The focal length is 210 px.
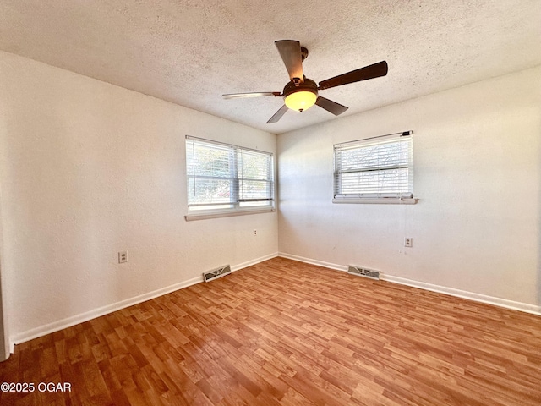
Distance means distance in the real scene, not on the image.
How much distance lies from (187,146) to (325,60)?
1989 mm

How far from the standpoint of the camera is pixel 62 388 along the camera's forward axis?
1307 mm

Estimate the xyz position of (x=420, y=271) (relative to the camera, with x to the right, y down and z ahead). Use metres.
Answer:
(1.94, 0.89, 2.67)

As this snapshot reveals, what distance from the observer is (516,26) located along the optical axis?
152 centimetres

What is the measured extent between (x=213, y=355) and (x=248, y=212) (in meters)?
2.27

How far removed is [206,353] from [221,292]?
3.40 feet

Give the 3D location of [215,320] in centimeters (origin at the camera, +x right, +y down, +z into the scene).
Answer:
(-54, 115, 201)

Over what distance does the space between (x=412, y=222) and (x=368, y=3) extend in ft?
7.94

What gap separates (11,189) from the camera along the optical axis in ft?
5.64

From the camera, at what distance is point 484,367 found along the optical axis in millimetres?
1421

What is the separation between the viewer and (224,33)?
1548 millimetres

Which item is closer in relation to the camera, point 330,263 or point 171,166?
point 171,166

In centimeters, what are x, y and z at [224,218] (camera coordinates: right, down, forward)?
(-73, 25, 329)

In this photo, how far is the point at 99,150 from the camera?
7.01 ft

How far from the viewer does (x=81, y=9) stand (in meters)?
1.32

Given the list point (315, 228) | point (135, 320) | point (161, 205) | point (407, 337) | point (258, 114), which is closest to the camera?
point (407, 337)

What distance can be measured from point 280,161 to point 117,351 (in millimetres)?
3524

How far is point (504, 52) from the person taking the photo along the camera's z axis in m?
1.80

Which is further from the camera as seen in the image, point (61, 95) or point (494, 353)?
point (61, 95)

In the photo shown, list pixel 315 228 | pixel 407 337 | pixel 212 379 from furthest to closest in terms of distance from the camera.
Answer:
pixel 315 228, pixel 407 337, pixel 212 379

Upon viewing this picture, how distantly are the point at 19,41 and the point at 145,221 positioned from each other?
1758 mm

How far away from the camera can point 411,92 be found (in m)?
2.51

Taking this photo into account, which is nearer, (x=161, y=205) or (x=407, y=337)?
(x=407, y=337)
